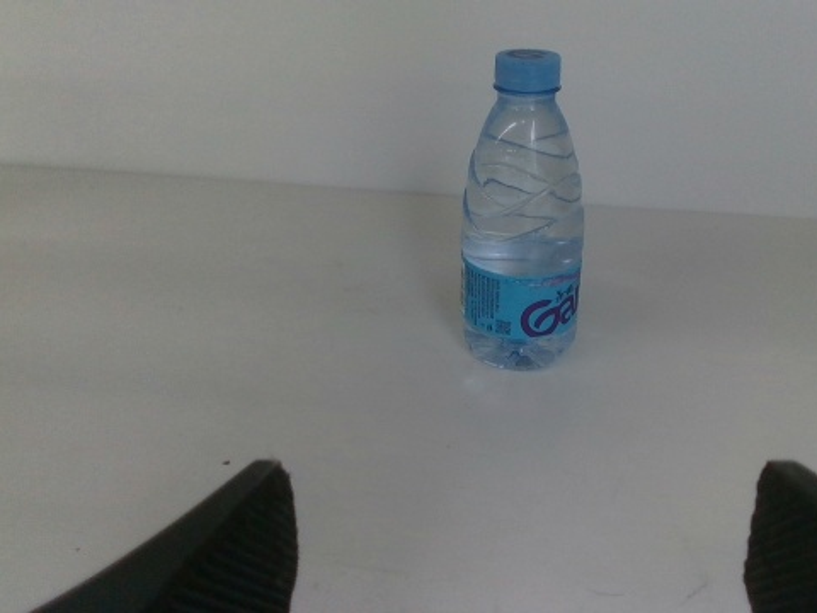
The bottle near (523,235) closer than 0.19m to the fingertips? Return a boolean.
False
